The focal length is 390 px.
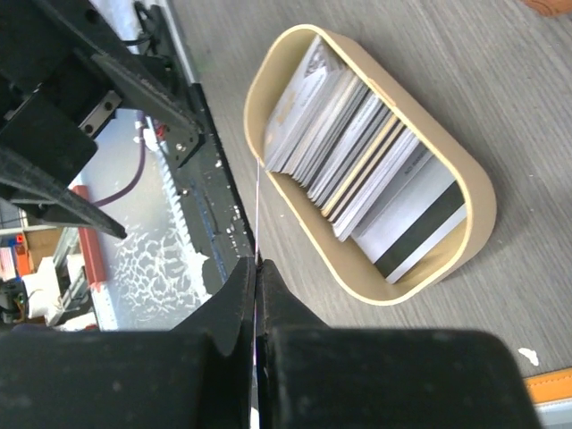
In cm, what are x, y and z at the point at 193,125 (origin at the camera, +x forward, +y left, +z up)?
(21.0, 5.1, 4.9)

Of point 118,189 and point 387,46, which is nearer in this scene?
point 387,46

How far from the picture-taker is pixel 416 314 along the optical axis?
0.262 metres

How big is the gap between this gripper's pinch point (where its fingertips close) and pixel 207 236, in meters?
0.299

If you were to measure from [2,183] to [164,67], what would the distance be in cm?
28.2

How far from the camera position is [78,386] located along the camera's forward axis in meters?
0.030

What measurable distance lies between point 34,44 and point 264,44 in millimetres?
194

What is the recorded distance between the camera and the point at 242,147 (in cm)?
38.2

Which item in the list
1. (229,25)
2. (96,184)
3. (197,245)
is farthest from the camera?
(96,184)

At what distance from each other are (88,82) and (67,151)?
0.148 feet

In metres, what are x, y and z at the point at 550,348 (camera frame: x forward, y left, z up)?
(0.208, -0.138, -0.070)

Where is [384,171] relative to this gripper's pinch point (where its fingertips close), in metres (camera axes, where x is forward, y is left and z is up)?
(0.083, -0.070, 0.045)

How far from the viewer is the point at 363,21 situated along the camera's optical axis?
0.270 meters

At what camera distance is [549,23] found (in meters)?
0.196

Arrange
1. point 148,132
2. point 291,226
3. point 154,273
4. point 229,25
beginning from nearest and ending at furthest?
point 291,226
point 229,25
point 148,132
point 154,273

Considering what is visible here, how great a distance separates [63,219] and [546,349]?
276 millimetres

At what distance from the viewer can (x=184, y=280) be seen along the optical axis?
0.489 metres

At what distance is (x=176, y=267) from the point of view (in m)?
0.503

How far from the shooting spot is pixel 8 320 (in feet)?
2.997

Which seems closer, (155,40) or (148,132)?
(155,40)

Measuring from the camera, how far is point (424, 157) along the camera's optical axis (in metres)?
0.225

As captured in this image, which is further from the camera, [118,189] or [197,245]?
[118,189]

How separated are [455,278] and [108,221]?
202 mm

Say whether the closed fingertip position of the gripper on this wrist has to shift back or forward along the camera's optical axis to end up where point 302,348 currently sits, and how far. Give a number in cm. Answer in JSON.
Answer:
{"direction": "back", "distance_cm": 11.6}

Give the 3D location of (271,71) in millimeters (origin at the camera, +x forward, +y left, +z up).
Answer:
(286, 11, 105)

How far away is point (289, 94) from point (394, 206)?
0.108m

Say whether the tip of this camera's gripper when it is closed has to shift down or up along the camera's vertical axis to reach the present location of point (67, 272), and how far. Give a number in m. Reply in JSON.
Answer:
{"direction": "down", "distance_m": 0.120}
